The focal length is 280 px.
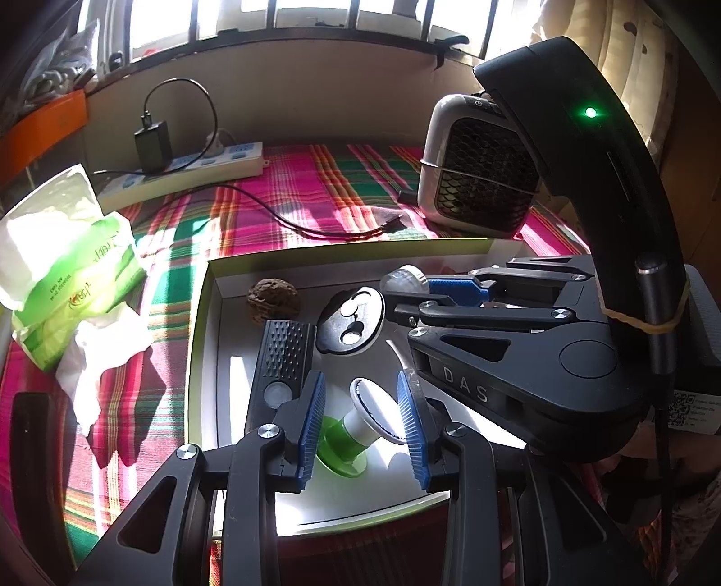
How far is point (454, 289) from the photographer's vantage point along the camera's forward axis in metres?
0.152

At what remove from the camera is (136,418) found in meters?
0.112

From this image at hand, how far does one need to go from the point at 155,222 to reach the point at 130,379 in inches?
7.46

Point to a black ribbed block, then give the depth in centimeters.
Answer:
(284, 356), 12.8 centimeters

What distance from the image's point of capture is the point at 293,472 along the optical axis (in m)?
0.066

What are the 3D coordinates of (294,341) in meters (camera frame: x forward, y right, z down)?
(0.134, -0.033, 0.017)

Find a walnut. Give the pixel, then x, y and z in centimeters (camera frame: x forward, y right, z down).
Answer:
(274,301), at (14.6, -4.6, -0.3)

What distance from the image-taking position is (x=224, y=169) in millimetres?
281

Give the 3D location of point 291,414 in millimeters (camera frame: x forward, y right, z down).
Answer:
(88, -24, 37)

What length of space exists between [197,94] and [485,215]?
0.491 m

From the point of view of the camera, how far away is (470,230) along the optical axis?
0.251 metres

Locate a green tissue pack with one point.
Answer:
(68, 271)

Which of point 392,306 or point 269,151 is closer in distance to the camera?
point 392,306

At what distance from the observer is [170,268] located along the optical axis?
0.188 meters

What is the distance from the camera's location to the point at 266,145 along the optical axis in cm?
39.1

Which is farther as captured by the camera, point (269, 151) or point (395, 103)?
point (395, 103)

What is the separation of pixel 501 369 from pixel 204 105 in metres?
0.544

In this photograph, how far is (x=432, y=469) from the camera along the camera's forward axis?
0.067 meters

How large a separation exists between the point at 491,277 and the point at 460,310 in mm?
50

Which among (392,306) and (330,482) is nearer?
(330,482)
